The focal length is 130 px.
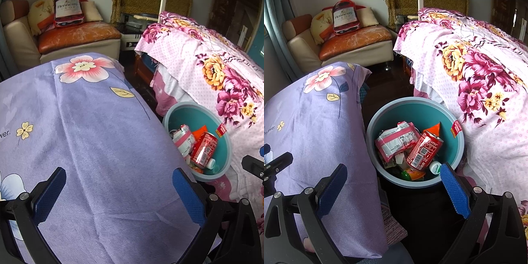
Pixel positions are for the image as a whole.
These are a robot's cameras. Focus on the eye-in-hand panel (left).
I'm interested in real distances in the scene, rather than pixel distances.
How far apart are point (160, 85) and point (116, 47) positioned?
0.579 metres

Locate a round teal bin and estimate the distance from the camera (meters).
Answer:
(227, 165), 0.279 meters

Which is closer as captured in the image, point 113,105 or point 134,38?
point 113,105

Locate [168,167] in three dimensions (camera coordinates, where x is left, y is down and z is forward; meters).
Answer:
(-0.059, 0.054, 0.197)

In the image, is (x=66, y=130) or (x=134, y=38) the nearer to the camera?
(x=66, y=130)

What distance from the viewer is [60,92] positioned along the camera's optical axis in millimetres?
242

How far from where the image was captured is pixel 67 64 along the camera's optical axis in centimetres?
30.5

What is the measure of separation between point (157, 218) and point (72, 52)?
3.325ft

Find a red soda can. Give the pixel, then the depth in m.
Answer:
(204, 150), 0.319 m

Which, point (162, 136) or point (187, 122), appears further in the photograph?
point (187, 122)

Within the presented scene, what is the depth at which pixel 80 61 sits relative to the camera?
12.53 inches

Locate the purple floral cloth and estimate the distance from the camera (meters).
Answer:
(79,121), 0.213 meters

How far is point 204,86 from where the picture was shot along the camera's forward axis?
419 mm

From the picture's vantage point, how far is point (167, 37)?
46.6 centimetres

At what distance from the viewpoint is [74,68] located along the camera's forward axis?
29.2 cm

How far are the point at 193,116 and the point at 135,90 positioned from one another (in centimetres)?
23.2

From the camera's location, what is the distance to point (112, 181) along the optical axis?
17.2 centimetres

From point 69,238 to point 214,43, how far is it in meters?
0.773

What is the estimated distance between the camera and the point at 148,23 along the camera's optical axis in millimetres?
1109

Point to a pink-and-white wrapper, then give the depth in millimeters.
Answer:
[183,141], 323 millimeters

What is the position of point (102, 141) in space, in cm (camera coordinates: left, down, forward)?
(4.7, 1.5, 20.3)
